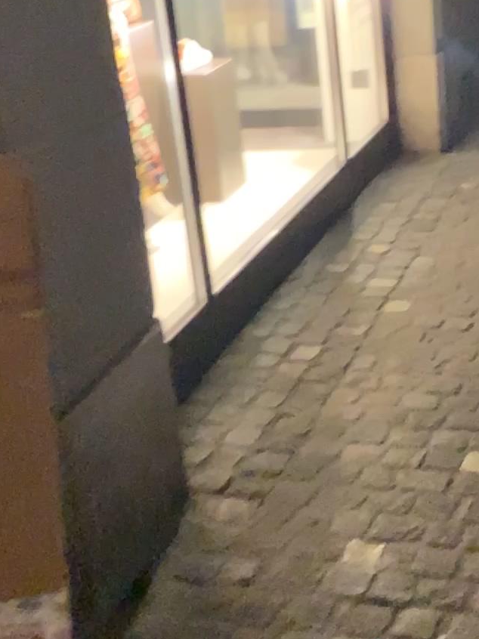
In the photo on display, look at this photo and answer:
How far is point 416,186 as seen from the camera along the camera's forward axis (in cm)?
482

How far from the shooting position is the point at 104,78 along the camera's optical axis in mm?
2291

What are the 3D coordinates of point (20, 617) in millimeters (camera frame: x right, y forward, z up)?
(-308, 1741, -421)

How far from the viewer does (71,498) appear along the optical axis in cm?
230

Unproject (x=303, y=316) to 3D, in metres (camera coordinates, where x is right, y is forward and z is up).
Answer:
(0.19, 3.64, 0.01)

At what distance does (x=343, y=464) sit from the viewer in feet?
9.20

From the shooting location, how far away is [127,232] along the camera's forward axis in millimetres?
2366

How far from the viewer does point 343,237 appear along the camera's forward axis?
14.1 ft

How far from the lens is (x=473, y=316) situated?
3.51m

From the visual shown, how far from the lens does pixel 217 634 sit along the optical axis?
2.23 metres

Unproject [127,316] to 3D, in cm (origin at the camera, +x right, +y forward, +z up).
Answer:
(-22, 238, 1)

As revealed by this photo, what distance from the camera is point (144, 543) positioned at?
7.90ft
